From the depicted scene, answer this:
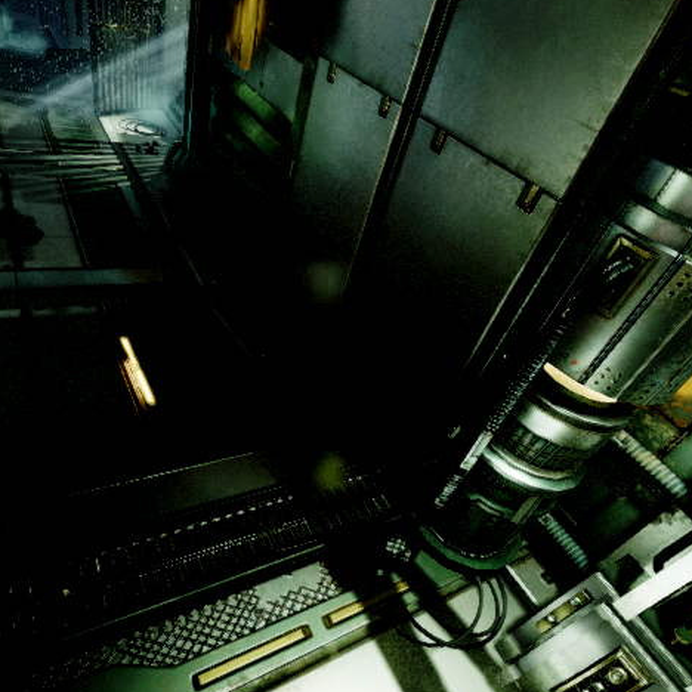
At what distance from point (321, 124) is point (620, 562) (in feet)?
15.7

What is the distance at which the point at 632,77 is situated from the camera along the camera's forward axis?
2.73 meters

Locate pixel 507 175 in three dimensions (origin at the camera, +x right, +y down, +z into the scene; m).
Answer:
(1.10, -1.14, 3.40)

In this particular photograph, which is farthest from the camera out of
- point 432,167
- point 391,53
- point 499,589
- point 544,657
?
point 391,53

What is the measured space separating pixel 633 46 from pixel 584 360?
70.1 inches

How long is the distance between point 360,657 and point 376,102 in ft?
14.4

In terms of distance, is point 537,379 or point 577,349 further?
point 537,379

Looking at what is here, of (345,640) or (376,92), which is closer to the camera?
(345,640)

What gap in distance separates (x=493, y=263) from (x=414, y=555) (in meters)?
2.14

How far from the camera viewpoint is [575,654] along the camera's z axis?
2.35 m

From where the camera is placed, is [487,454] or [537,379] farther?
[487,454]

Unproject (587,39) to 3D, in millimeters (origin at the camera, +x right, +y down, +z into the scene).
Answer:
(1355, -1706, 2910)

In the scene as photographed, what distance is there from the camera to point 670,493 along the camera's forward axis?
8.52 feet

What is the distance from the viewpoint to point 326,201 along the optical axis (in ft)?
17.5

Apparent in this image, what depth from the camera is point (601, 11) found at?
2.84m

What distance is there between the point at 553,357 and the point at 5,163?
8.40 m

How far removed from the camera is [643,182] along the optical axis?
1.97m

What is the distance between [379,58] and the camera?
4408 mm

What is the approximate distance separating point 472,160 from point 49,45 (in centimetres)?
1561

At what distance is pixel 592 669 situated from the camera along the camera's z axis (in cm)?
227

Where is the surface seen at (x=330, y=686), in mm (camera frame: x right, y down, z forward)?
(-82, 1803, 2328)

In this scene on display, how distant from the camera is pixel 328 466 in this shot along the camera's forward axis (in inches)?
143

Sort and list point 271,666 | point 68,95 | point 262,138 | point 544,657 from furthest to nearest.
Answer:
point 68,95 > point 262,138 > point 544,657 > point 271,666
